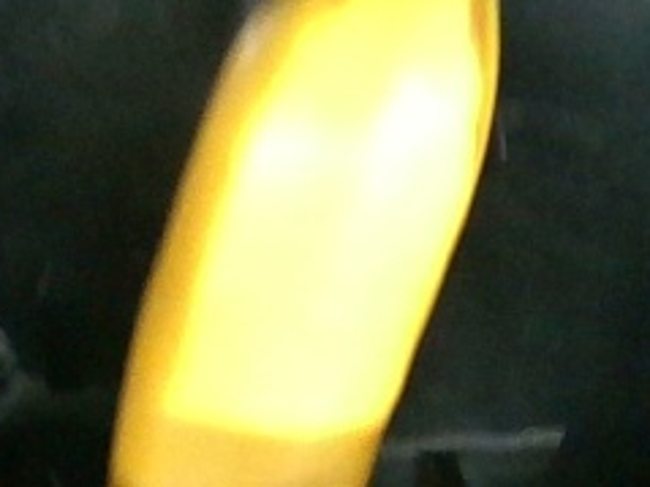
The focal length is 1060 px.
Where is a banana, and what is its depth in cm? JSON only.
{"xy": [335, 159], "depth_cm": 12.2}
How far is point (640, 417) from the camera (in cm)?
17.8
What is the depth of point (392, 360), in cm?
13.3
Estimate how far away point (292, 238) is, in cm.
12.4
